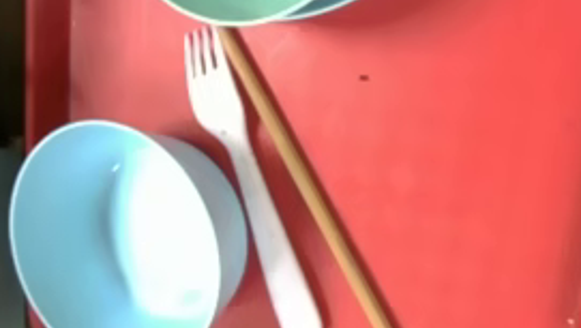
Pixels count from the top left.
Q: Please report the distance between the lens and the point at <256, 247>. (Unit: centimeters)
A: The depth is 34.2 cm.
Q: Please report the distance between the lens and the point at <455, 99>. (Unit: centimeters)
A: The depth is 28.7 cm.
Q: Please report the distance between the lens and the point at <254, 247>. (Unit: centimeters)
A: The depth is 34.3 cm.
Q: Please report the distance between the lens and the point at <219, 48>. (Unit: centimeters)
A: The depth is 32.5 cm.
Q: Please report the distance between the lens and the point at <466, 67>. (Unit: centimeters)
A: The depth is 28.3 cm.
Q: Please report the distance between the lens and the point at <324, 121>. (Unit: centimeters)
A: The depth is 31.4 cm.
